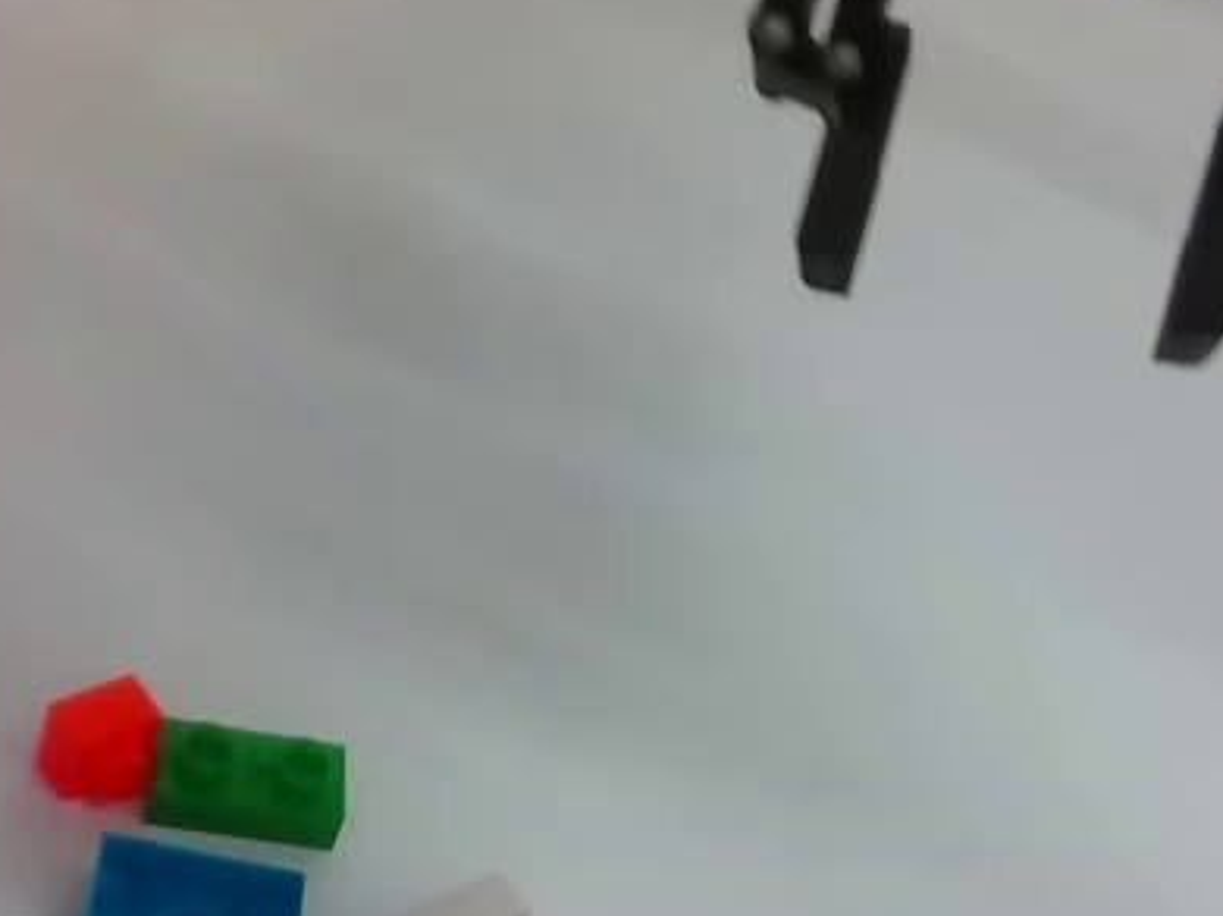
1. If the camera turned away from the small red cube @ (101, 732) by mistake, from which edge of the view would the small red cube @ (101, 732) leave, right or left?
left
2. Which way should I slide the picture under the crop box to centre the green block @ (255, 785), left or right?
right
